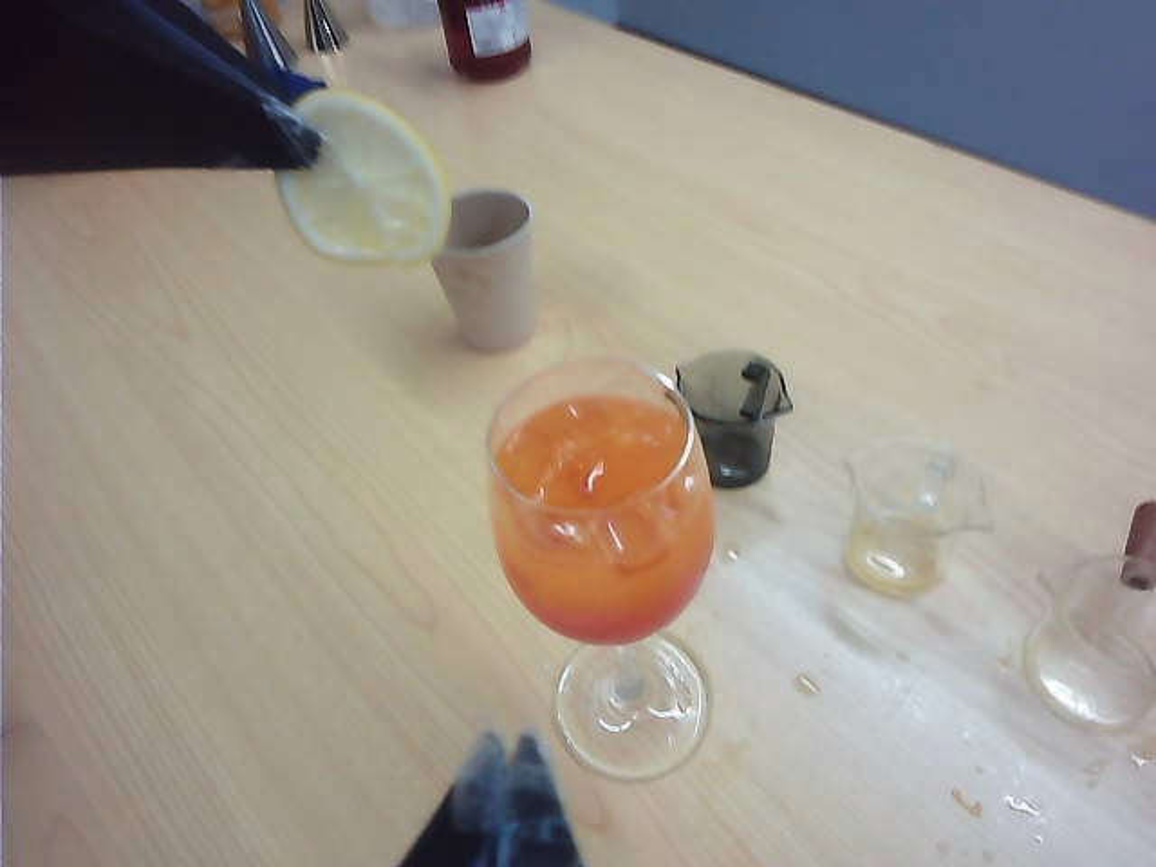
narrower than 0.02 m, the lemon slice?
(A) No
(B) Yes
A

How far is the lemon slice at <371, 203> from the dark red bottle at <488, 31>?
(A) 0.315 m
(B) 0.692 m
B

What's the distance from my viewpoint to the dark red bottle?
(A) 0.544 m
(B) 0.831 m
B

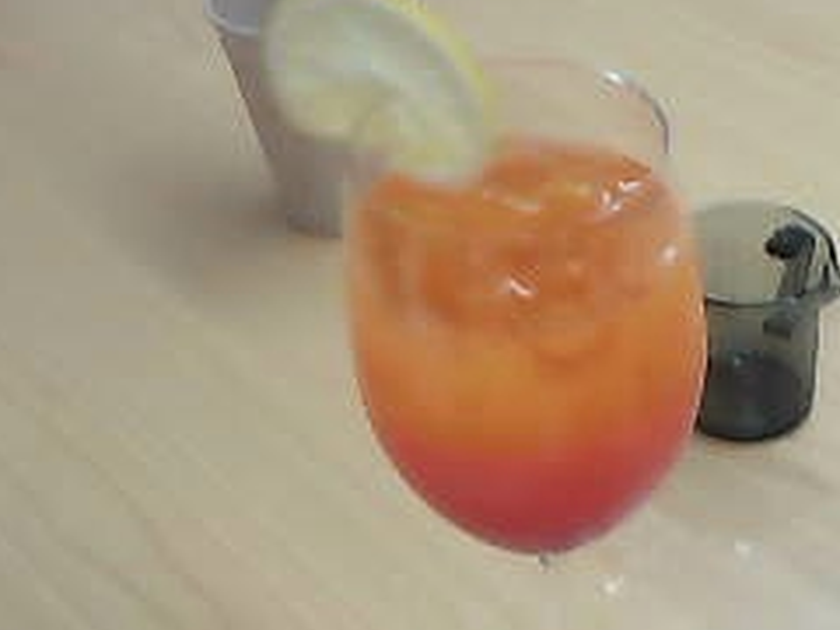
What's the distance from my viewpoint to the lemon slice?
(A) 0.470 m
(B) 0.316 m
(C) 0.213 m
B

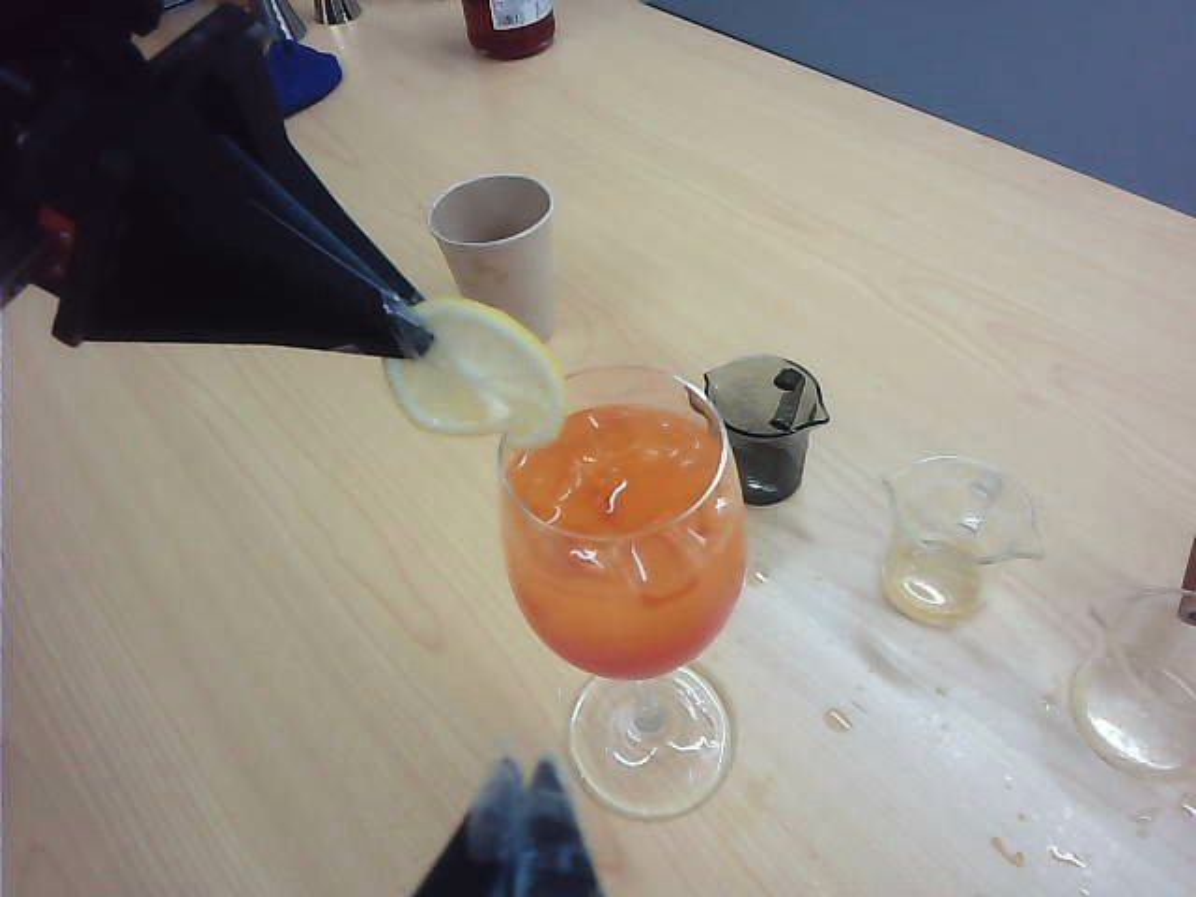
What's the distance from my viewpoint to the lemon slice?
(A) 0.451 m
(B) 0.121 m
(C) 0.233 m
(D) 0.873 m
C

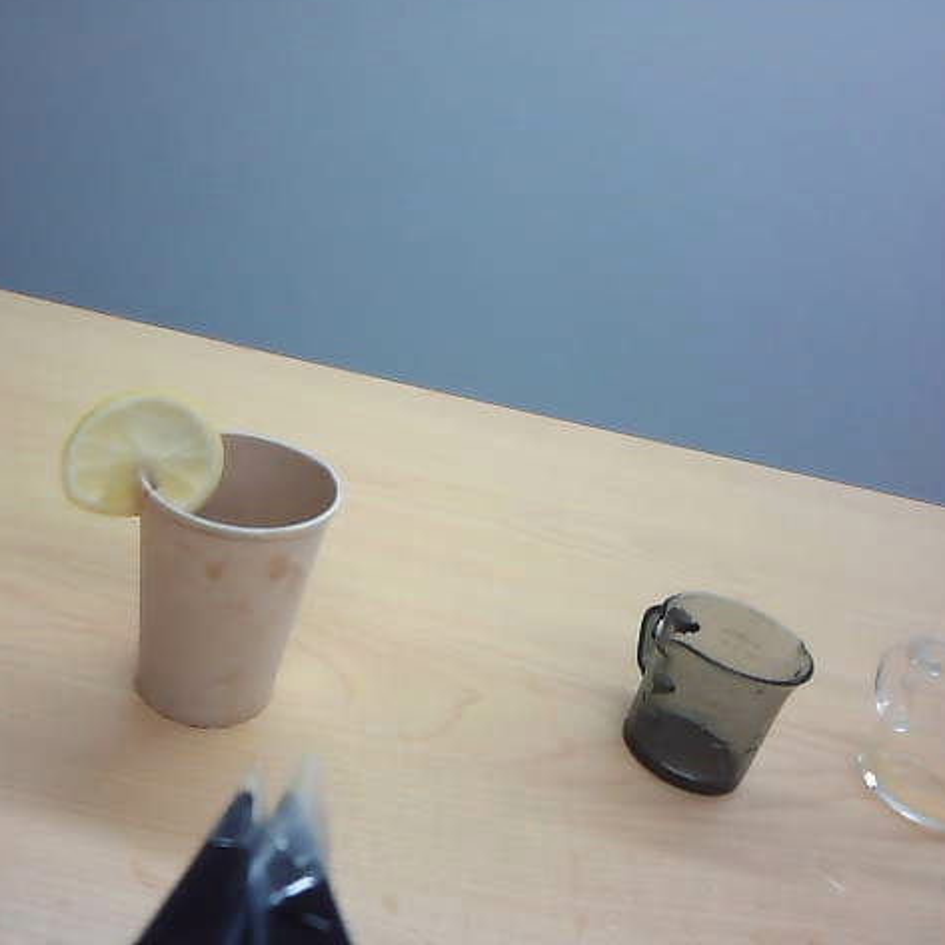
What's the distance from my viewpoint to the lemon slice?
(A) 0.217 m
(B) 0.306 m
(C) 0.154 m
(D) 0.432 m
B

